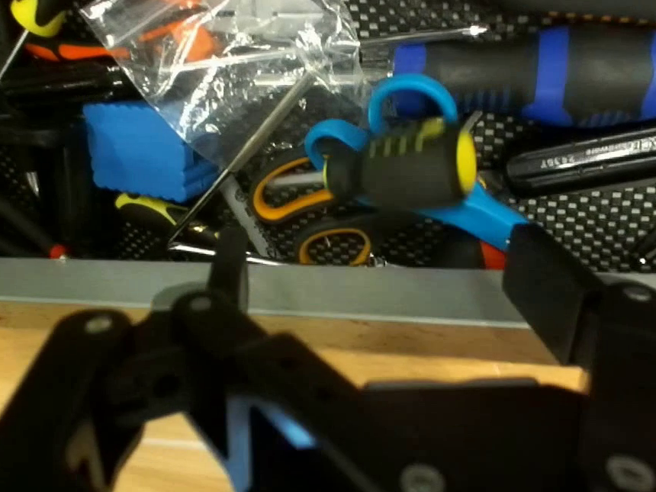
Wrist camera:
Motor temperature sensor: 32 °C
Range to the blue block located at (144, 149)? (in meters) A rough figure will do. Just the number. 0.30
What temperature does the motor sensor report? The motor temperature sensor reports 32 °C.
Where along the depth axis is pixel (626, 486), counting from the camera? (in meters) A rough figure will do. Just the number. 0.07
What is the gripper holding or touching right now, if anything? Nothing that can be seen
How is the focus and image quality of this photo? The image is somewhat soft and grainy, and the dark gripper parts in the foreground are blurry.
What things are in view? There are scissors with orange and black handles, a blue tool, a short black and yellow screwdriver, a blue block, a clear plastic bag and other hand tools on a dark textured liner, with a grey metal edge, a wooden surface and black gripper parts in front.
